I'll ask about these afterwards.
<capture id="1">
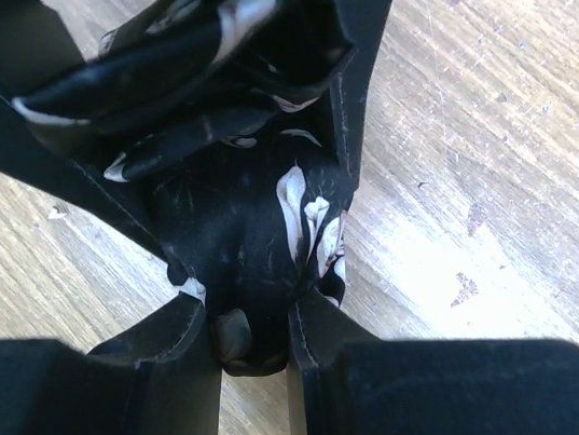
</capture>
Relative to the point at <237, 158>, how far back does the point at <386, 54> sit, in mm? 81 millimeters
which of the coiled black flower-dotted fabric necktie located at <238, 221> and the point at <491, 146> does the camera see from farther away The point at <491, 146>
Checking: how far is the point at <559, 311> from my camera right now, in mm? 168 millimeters
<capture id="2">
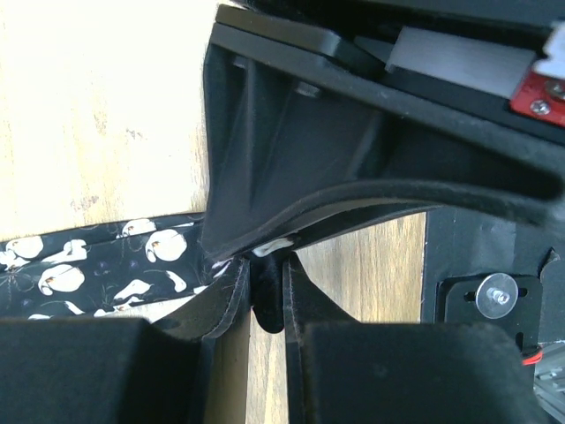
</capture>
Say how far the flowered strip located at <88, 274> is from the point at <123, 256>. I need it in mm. 18 millimeters
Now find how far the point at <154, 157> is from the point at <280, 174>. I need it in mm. 101 millimeters
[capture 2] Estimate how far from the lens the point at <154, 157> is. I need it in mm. 177 millimeters
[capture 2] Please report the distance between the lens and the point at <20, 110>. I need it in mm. 163 millimeters
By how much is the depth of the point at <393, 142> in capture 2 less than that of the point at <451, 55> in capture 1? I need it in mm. 104 millimeters
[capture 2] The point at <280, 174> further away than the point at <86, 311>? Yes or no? No
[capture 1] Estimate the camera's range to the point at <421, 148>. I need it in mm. 174 millimeters
